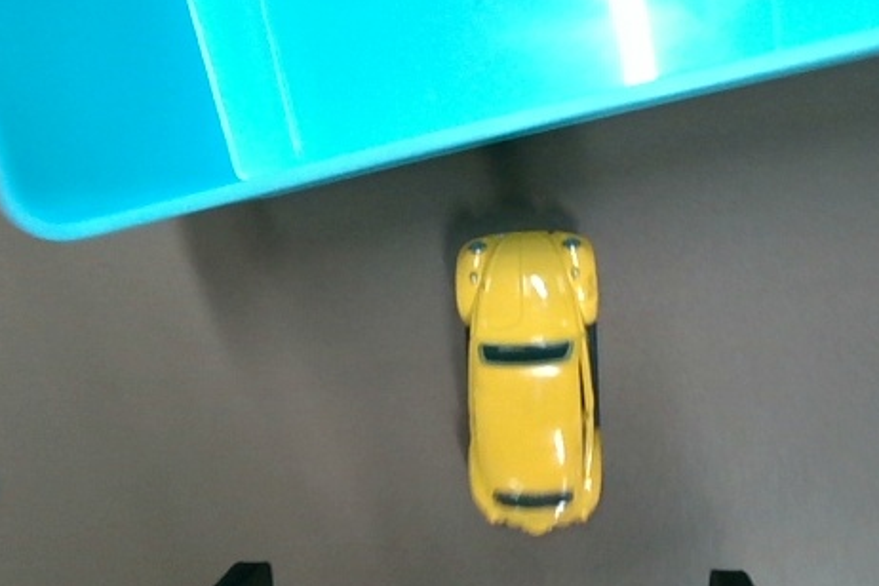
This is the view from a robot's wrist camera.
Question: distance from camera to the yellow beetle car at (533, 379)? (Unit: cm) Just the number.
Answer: 23.5

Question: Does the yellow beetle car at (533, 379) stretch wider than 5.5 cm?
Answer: No

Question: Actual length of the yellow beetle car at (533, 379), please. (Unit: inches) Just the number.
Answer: 4.0

